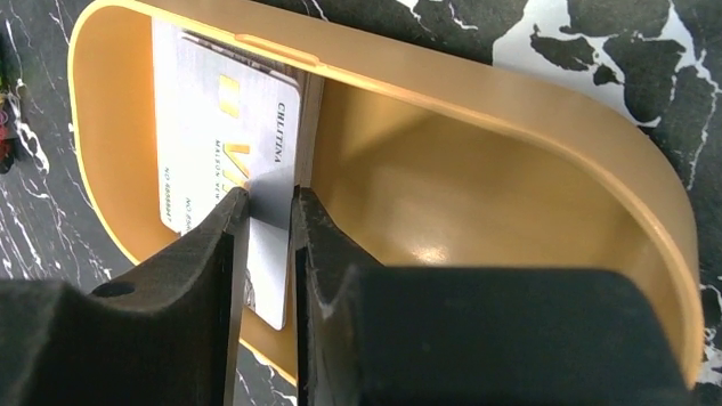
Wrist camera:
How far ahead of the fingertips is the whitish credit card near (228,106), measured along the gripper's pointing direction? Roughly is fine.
2 cm
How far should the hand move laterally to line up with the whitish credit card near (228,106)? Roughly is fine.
1 cm left
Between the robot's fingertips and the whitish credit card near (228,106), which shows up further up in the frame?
the whitish credit card near (228,106)
